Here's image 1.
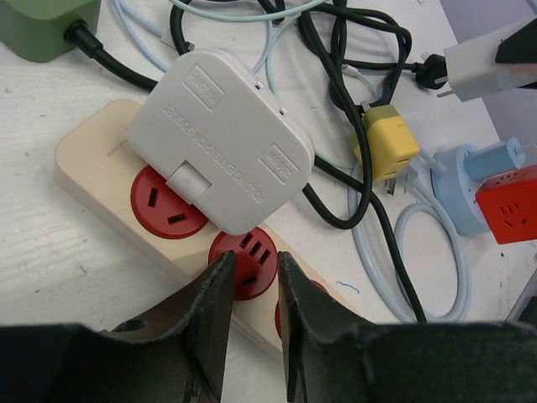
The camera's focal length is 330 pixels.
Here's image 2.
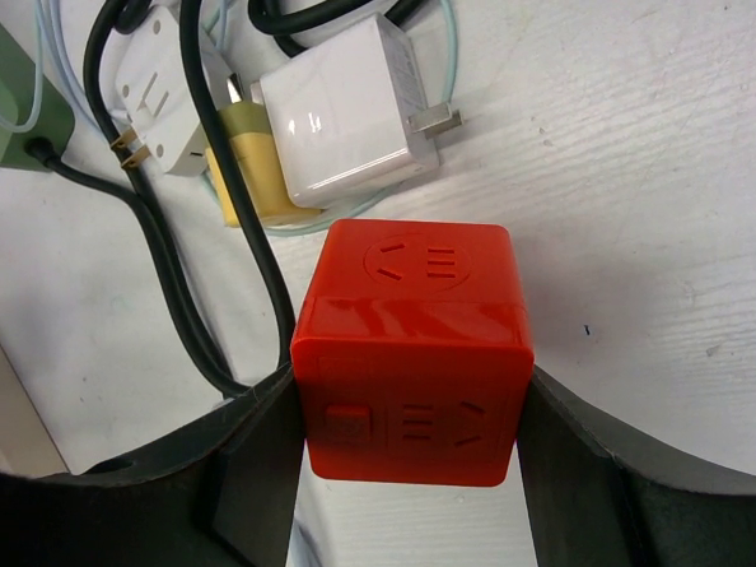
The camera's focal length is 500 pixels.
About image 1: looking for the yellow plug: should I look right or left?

Right.

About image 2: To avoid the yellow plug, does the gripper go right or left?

Right.

